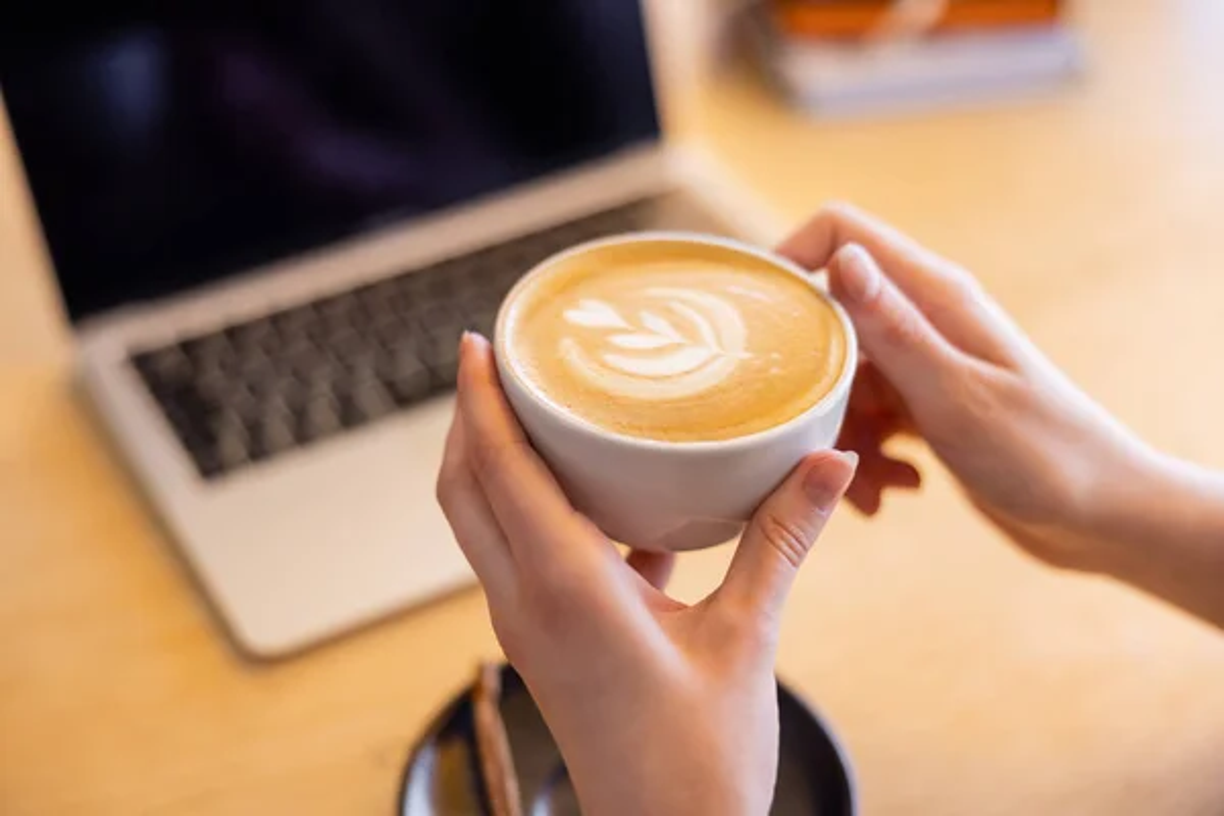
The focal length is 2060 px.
how far apart the laptop keyboard at (355, 347) and the white ceramic cup at (670, 470)
(Unit: centimetres) Answer in JSON.
Answer: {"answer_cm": 28.6}
Depth to the white cup rim at (666, 443), please. (Unit: centimetres) Answer in JSON.
Answer: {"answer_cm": 59.4}
Of the two, the laptop keyboard at (355, 347) and the white ceramic cup at (670, 470), which is closest to the camera? Answer in JSON.
Answer: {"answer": "white ceramic cup"}
How far off is the surface at (951, 657) from the white cup rim at (666, 443)? (Unit: centimetres) Answer in JSON.
Answer: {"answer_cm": 20.0}
I want to know how far the surface at (951, 657) is from the camera. (Unit: centimetres) Answer in JSON.
Answer: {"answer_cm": 74.3}
Looking at this photo, what's the depth of the surface at (111, 690)? (Unit: centimetres) Answer in JSON.
Answer: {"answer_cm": 73.2}
Is it more than 170 cm from the camera to the surface at (256, 668)? Answer in JSON.
Answer: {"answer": false}
